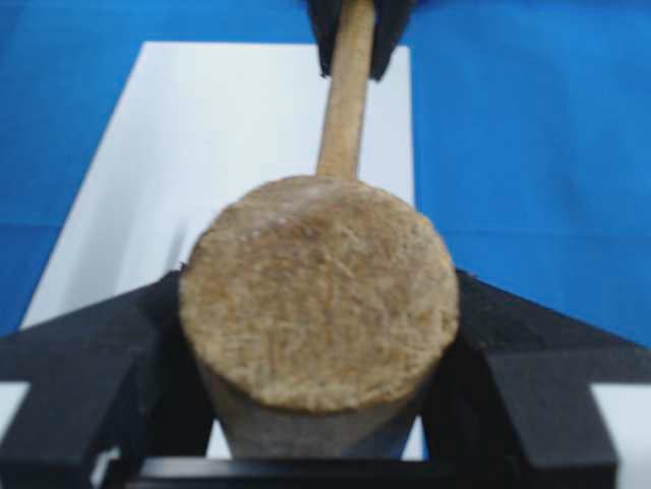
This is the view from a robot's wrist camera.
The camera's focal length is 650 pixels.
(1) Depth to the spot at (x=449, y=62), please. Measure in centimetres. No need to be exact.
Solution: ~54 cm
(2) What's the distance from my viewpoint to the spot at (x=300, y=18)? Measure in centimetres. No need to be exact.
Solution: ~59 cm
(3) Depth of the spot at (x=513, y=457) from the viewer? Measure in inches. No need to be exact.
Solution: ~3 in
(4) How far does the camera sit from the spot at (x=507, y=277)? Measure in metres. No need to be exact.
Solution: ~0.39 m
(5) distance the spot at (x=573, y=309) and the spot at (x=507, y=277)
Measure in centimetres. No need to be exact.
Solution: ~4 cm
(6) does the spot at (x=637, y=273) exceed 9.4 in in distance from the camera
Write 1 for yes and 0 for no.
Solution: 1
